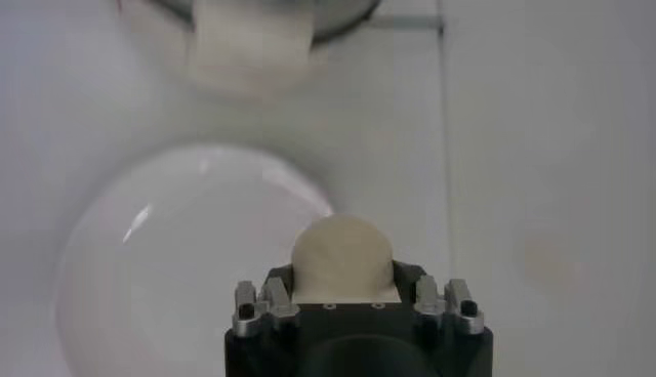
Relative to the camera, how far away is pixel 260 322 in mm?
148

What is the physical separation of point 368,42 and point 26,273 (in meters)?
0.498

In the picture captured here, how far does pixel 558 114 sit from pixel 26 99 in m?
0.578

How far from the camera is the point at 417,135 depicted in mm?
519

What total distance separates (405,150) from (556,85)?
0.201 m

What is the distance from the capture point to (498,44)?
460mm

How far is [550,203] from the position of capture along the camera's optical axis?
396mm

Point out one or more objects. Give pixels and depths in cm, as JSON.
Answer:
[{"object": "plate", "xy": [174, 256], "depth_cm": 37.6}, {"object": "baozi", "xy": [341, 257], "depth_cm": 21.5}]

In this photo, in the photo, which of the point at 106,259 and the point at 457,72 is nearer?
the point at 106,259

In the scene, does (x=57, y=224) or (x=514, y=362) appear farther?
(x=514, y=362)

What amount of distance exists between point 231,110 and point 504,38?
14.80 inches

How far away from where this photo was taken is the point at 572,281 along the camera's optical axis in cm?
37.3

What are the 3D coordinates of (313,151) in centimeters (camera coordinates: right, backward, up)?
(-2.4, -45.3, 5.8)

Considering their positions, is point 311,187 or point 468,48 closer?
point 311,187

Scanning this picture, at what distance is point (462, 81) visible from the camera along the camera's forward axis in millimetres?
517

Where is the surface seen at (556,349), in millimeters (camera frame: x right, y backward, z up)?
(263, -390, -181)

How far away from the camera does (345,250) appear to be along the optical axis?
0.714ft

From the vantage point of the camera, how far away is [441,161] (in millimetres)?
532
